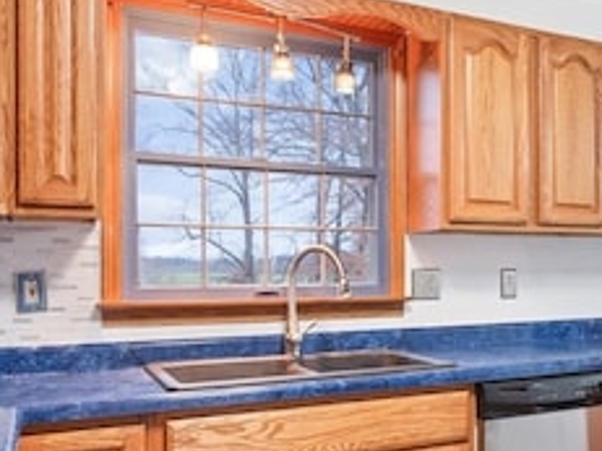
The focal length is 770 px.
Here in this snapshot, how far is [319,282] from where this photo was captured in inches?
115

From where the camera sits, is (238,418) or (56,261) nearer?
(238,418)

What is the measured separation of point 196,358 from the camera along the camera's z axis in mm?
2622

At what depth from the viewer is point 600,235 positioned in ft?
9.96

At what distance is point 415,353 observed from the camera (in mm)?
2829

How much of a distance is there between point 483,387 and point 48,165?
1359 mm

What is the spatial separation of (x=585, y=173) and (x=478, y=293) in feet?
2.09

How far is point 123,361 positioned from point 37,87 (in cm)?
83

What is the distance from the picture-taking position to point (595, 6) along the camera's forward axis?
3.30m

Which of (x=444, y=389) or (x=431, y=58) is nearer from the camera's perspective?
(x=444, y=389)

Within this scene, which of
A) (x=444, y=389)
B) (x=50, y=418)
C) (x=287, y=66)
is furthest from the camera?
(x=287, y=66)

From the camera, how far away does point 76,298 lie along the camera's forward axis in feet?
8.44

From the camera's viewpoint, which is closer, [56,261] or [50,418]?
[50,418]

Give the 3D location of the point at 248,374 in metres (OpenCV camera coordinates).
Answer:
(-0.15, 0.49, 2.57)

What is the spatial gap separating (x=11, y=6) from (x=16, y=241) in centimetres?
66

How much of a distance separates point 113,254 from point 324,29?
1102mm

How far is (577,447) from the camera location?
2.36 m

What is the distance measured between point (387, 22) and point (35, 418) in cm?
166

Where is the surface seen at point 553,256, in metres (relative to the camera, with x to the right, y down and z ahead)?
(1.07, 0.13, 3.13)

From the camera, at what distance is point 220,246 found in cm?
284

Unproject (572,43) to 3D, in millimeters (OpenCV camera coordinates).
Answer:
(1048, -712, 2898)

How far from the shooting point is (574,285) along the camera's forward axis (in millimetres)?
3153

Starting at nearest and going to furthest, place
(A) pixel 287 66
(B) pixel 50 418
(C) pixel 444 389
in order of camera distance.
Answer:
(B) pixel 50 418, (C) pixel 444 389, (A) pixel 287 66
